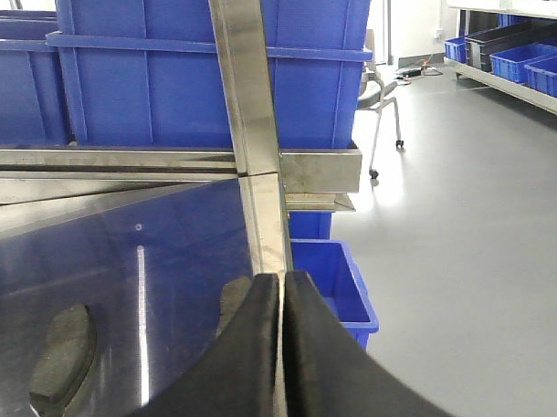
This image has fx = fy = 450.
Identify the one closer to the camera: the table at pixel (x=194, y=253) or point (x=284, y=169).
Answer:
the table at pixel (x=194, y=253)
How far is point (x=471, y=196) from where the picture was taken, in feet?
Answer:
7.9 ft
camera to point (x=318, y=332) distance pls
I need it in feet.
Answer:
0.3 ft
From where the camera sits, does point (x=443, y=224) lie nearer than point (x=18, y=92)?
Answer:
no
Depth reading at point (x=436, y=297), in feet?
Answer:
5.6 ft
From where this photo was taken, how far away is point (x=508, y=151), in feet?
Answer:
9.4 ft
